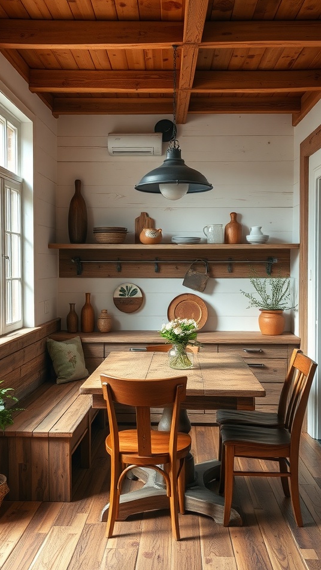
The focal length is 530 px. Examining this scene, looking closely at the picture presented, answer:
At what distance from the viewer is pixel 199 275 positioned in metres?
4.90

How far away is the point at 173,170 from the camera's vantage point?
280 cm

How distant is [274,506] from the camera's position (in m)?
3.03

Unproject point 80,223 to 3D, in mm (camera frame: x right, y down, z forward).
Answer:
(-725, -554, 4772)

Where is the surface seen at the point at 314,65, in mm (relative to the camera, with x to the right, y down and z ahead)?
(1128, -1614, 3884)

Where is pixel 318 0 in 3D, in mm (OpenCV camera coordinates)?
(872, -1570, 2916)

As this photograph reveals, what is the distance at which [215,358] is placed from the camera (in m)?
3.61

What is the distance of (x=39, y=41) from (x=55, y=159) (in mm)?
1737

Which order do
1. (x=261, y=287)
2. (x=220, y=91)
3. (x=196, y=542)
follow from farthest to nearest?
(x=261, y=287)
(x=220, y=91)
(x=196, y=542)

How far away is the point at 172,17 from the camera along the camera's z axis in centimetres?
316

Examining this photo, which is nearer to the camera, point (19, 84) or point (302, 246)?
point (19, 84)

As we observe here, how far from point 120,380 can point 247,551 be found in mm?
1027

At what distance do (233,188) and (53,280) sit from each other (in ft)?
6.14

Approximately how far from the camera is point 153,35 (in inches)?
127

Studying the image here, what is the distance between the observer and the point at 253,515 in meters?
2.90

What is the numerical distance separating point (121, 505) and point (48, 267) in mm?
2406

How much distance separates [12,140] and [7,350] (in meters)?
1.60

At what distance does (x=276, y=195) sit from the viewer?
492cm

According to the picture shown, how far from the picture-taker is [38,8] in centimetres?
306

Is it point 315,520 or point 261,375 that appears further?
point 261,375

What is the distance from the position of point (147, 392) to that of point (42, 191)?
2.57 metres

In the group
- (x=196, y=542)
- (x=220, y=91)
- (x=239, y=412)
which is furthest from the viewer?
(x=220, y=91)

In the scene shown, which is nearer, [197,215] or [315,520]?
[315,520]
